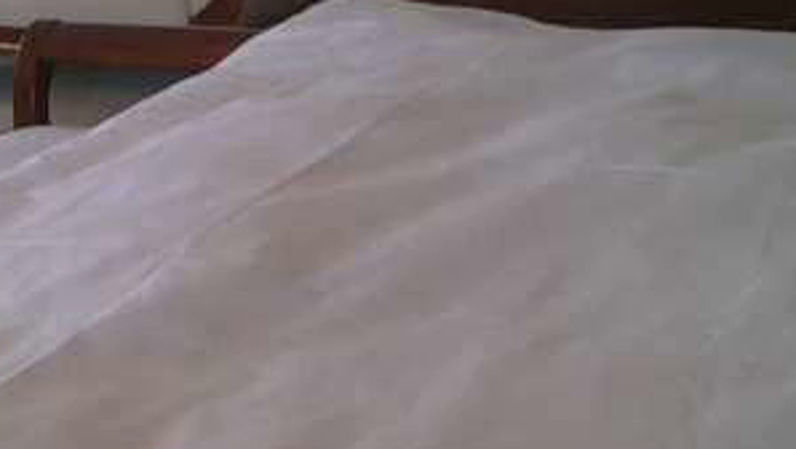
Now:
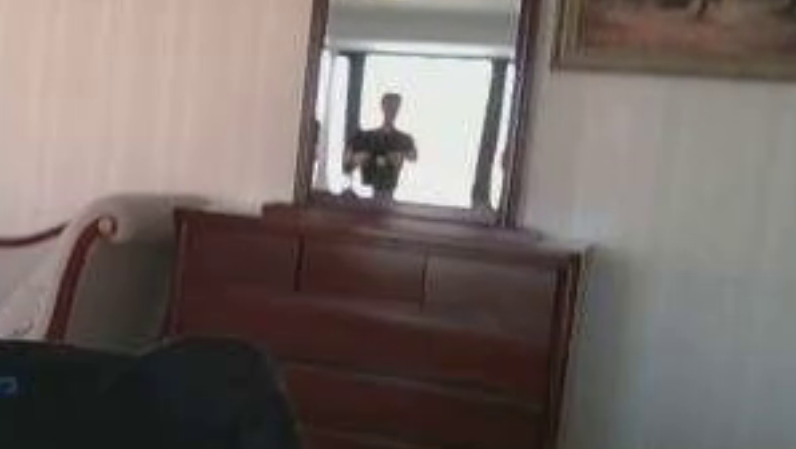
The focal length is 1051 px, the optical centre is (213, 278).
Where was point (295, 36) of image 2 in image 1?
out of view
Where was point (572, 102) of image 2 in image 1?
out of view
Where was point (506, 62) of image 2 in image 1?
out of view
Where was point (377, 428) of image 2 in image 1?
[606, 16]
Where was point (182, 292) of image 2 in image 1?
out of view
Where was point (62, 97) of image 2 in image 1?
out of view
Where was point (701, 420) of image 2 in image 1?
out of view
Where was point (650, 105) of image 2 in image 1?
out of view
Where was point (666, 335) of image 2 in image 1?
out of view
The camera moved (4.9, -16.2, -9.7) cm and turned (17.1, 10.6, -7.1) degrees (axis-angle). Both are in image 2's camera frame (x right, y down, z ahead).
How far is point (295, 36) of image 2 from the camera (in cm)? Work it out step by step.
Same point in image 1: out of view, so can't triangulate
Depth by eye: about 343.8 cm
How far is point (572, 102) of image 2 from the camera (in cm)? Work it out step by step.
Same point in image 1: out of view, so can't triangulate
Depth by eye: about 313.1 cm
